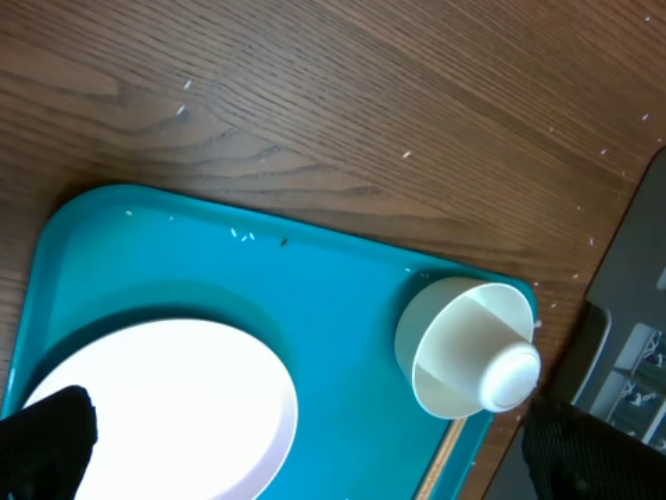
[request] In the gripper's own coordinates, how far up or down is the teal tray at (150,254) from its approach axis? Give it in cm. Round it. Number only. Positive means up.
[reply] -5
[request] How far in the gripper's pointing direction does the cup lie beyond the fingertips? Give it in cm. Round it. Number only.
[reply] 18
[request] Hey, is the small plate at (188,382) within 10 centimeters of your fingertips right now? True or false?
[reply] false
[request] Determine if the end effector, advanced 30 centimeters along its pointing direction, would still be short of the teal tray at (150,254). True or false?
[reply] false
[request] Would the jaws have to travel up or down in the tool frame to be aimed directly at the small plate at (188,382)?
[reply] down
